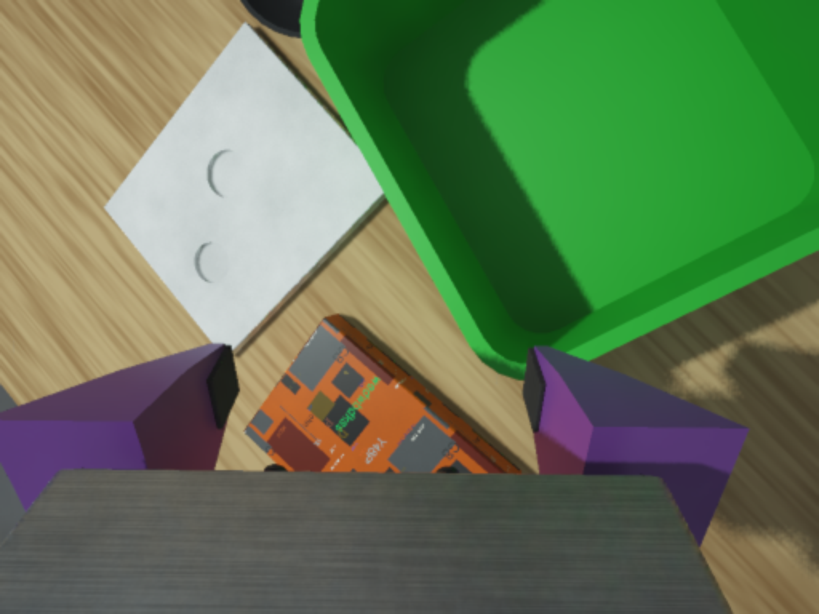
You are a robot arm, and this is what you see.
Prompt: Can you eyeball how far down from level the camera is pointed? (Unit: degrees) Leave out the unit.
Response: 72

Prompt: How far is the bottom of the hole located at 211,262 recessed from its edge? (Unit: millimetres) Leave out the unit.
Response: 3

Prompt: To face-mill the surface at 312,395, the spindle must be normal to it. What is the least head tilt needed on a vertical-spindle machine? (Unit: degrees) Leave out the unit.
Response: 0

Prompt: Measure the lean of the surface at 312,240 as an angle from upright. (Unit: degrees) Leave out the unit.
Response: 90

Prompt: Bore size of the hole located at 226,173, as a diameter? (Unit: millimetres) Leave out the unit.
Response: 29

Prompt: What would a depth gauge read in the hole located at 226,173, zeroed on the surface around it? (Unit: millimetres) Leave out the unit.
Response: 3

